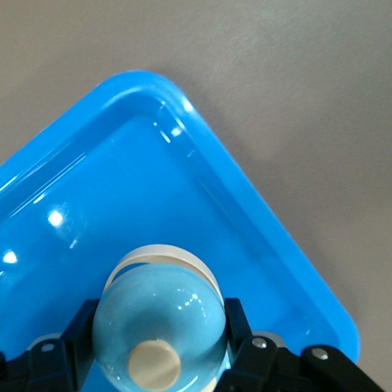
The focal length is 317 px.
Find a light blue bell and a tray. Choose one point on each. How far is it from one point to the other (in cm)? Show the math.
Light blue bell: at (160, 315), depth ~ 12.2 cm
Tray: at (246, 187), depth ~ 20.6 cm
Offset in the image plane ~ 7.2 cm
Depth offset = 20.6 - 12.2 = 8.4 cm
Total distance = sqrt(offset in the image plane**2 + depth offset**2) = sqrt(7.2**2 + 8.4**2) = 11.1 cm
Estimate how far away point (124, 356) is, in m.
0.121
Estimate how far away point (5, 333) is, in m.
0.245
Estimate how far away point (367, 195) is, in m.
0.241
